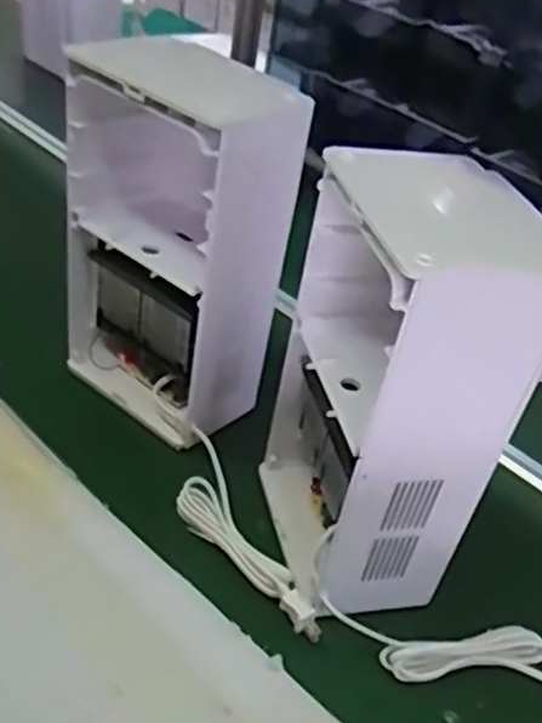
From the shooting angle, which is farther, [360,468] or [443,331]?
[360,468]

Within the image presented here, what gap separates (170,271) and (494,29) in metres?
0.947

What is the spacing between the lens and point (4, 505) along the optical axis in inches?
28.38

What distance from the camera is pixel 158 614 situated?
0.630 metres

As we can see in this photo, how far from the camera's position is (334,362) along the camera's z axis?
67.7 cm

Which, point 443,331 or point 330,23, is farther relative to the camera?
point 330,23

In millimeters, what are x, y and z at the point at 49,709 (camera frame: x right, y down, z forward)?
(-171, 267, 552)

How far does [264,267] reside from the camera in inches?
30.84

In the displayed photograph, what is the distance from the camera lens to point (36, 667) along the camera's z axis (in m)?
0.581

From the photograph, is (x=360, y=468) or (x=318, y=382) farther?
(x=318, y=382)

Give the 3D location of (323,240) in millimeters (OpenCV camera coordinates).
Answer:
(45, -103, 669)

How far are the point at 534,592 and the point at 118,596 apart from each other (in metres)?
0.383

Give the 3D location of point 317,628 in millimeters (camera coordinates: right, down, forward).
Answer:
(41, 238, 647)

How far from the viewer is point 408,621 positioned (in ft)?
2.316

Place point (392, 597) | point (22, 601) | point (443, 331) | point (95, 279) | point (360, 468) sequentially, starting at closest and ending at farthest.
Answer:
point (443, 331) < point (360, 468) < point (22, 601) < point (392, 597) < point (95, 279)

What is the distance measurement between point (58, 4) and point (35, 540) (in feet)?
5.391

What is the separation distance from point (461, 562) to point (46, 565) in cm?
38.6

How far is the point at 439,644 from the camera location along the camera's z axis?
652 mm

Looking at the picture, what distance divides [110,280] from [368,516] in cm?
41.9

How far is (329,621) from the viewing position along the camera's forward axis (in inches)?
26.46

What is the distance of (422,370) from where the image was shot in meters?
0.519

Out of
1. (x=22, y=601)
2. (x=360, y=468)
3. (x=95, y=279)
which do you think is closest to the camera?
(x=360, y=468)

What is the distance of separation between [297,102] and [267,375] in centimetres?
33.0
